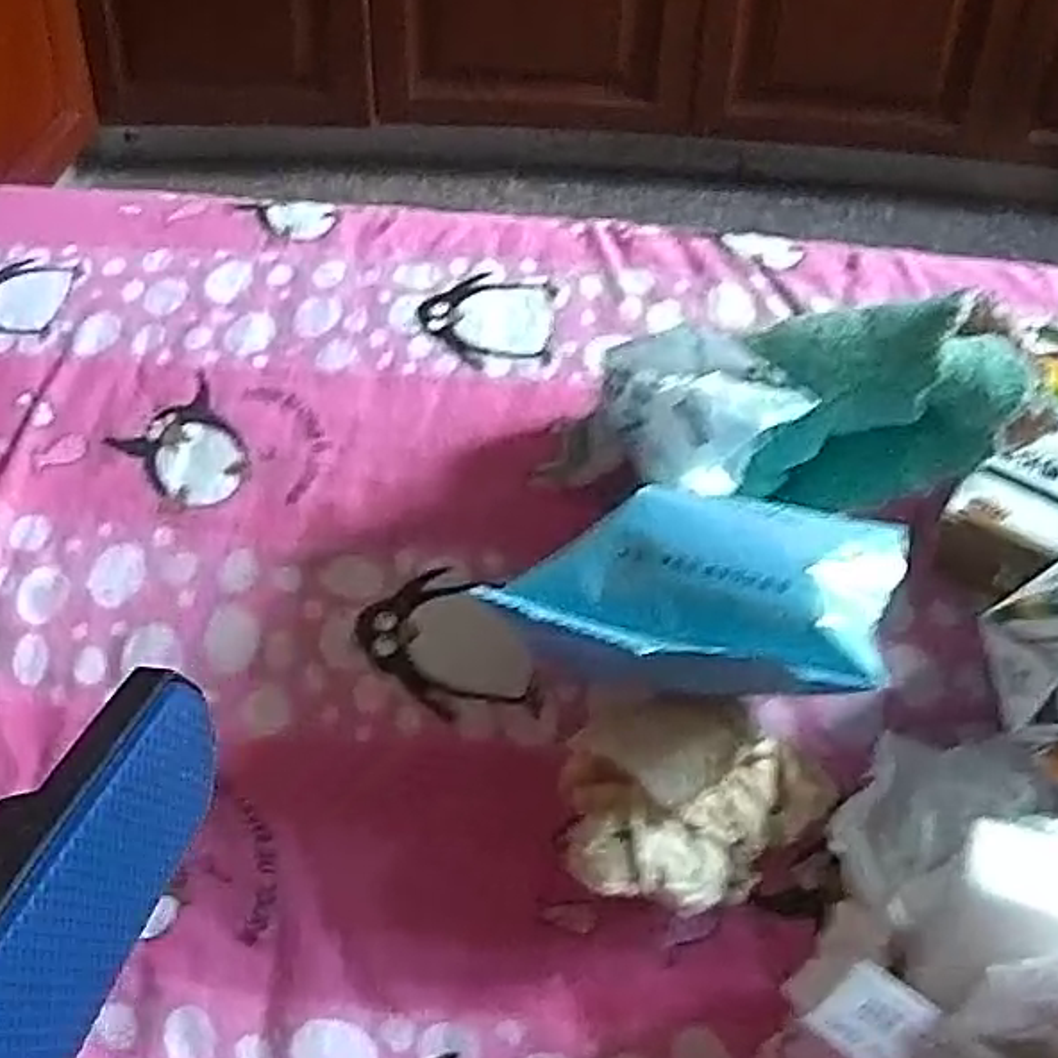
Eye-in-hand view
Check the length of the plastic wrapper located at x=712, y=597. about 8.1 centimetres
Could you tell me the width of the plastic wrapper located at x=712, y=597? about 4.4 centimetres
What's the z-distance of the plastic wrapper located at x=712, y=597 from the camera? about 23.5 centimetres
